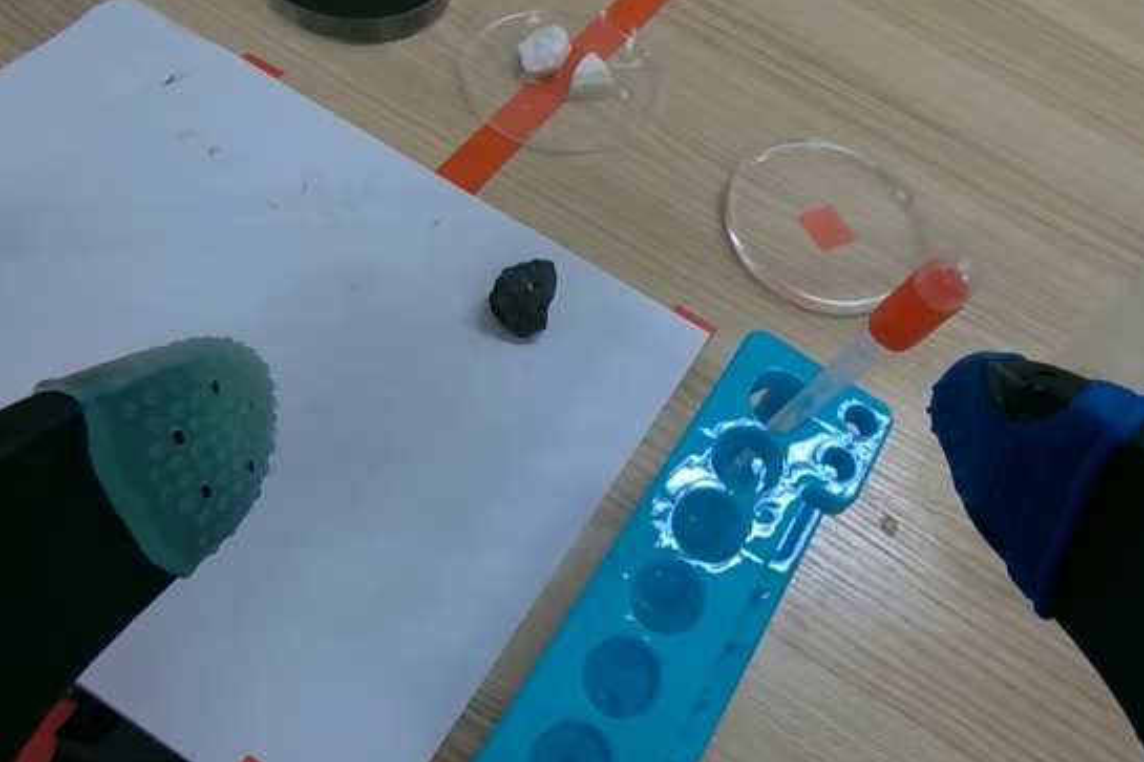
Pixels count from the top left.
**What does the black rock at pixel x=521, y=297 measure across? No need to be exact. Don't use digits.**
Two centimetres

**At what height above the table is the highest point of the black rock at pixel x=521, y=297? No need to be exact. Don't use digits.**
Two centimetres

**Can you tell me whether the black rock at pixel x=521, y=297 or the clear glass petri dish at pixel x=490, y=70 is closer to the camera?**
The black rock

